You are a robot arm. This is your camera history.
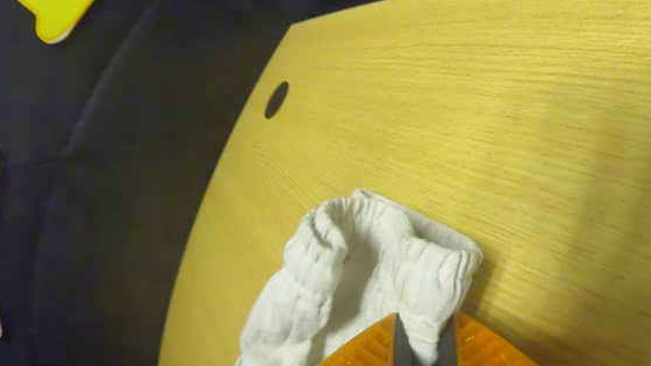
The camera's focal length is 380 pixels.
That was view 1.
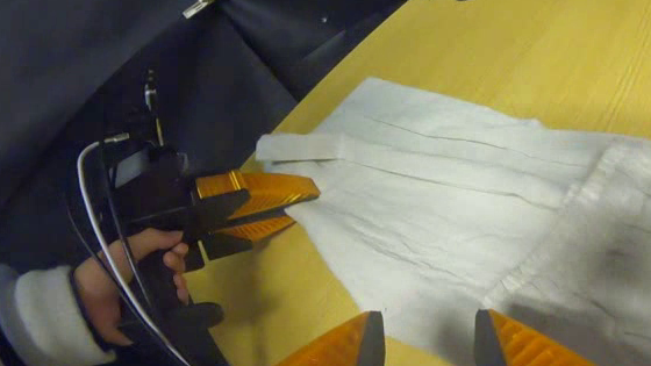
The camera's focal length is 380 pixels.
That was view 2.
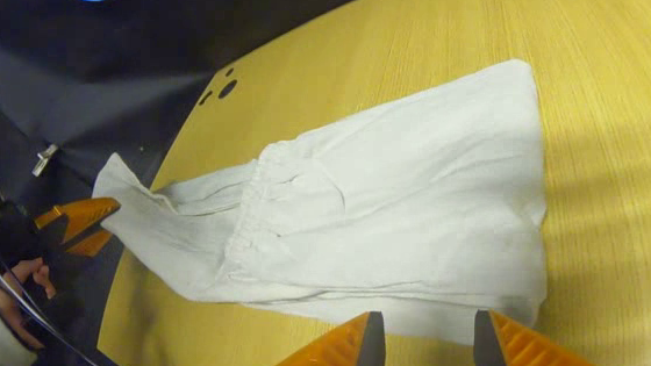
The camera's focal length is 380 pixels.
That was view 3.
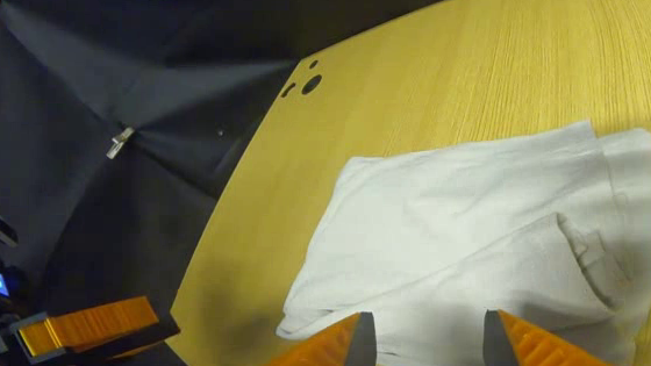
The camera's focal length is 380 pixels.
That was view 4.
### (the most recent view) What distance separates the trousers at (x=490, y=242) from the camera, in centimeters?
Approximately 25 centimetres.

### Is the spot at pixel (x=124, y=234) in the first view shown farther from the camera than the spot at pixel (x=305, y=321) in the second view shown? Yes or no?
Yes.

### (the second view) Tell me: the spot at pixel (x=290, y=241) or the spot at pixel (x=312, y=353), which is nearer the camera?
The spot at pixel (x=312, y=353).

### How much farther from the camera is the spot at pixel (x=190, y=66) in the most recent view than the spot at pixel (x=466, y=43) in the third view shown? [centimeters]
54 centimetres.

